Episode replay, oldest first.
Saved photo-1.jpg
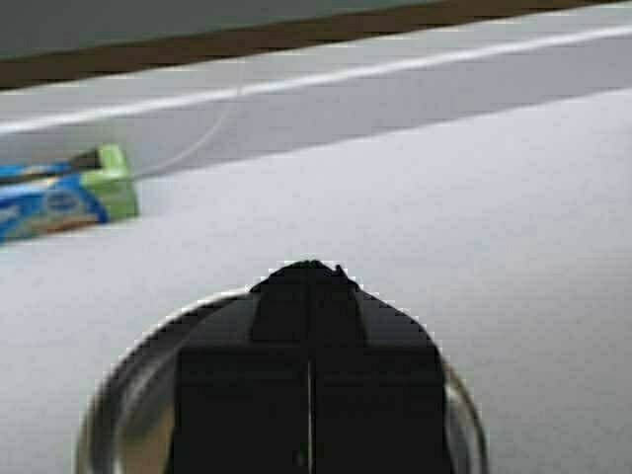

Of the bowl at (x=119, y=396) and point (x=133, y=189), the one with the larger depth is point (x=133, y=189).
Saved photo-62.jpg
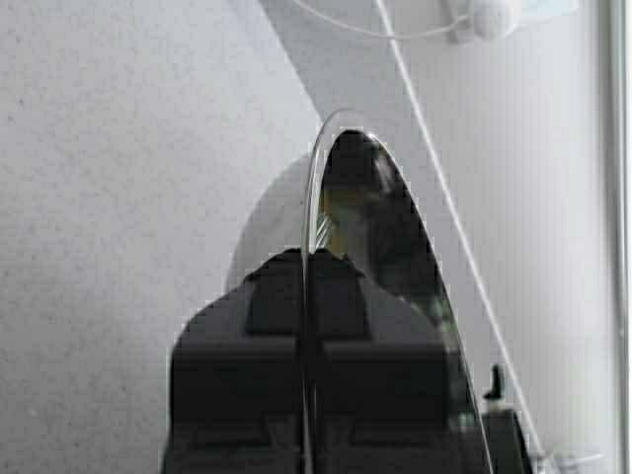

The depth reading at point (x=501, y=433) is 32.9 inches.
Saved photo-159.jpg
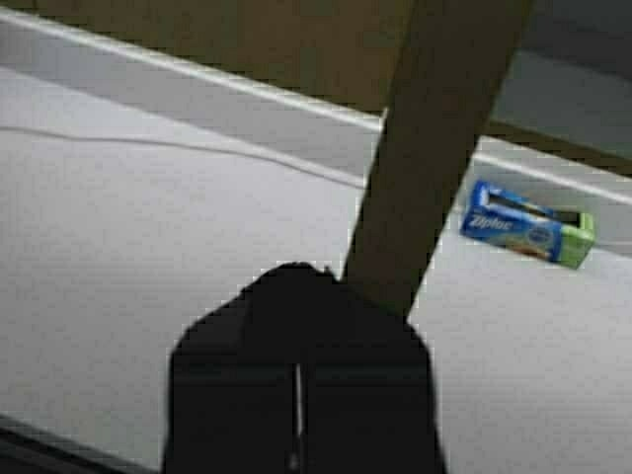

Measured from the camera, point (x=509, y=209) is 37.0 inches away.
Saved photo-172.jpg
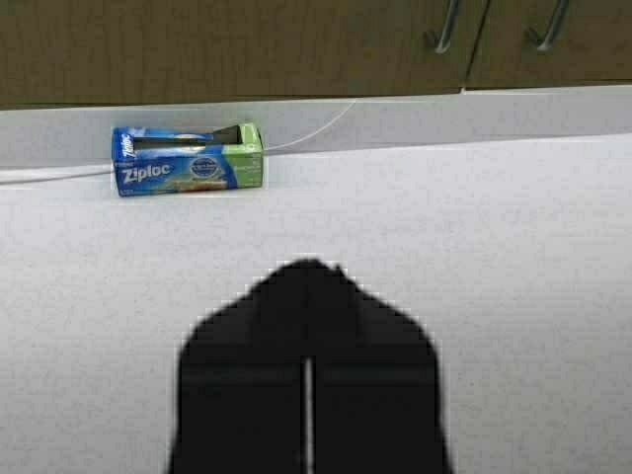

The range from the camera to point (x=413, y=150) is 35.7 inches.
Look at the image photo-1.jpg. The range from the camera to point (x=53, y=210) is 26.1 inches.
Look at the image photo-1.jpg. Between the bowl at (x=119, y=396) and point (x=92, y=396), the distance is 2.4 inches.
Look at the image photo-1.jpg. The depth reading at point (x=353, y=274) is 25.6 inches.
